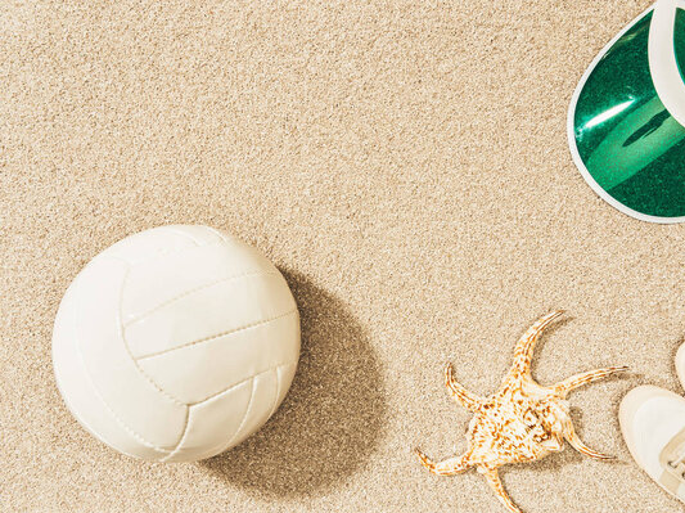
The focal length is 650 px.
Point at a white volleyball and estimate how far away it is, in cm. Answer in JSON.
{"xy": [176, 343], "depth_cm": 53.4}
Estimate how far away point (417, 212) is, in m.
0.712
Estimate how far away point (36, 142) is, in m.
0.713
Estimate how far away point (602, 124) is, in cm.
69.8
